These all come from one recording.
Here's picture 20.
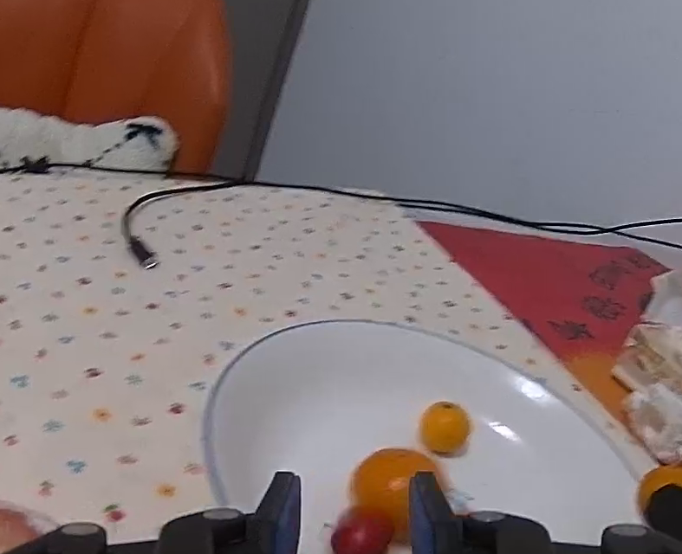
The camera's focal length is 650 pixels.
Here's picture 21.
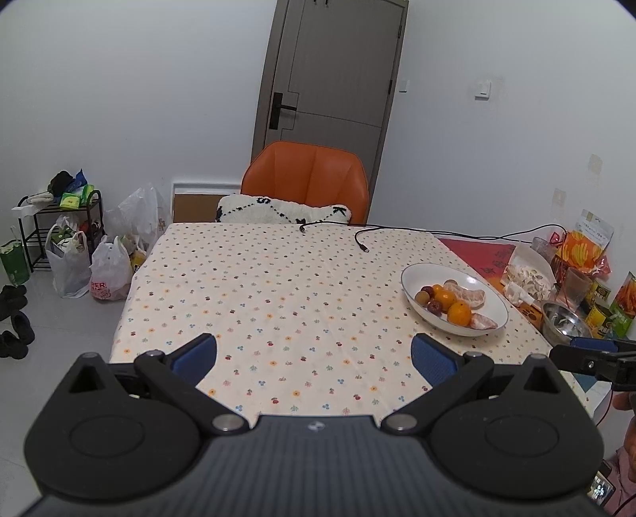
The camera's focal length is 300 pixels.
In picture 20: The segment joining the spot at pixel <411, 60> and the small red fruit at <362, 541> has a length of 126.2 centimeters.
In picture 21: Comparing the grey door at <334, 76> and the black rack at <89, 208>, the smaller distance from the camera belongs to the black rack.
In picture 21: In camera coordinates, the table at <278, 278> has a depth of 48.0 centimeters.
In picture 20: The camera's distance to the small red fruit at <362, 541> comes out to 21.9 centimeters.
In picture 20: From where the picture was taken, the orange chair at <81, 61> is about 80.3 centimeters away.
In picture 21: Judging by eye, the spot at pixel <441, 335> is 41.1 centimeters from the camera.
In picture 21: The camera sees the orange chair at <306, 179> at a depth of 109.5 centimeters.
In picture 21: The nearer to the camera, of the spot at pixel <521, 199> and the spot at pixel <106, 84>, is the spot at pixel <521, 199>.
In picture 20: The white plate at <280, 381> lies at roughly 28.2 centimeters from the camera.
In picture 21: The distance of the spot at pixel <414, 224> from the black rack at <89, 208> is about 188.9 centimeters.
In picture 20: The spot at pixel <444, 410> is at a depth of 30.0 centimeters.
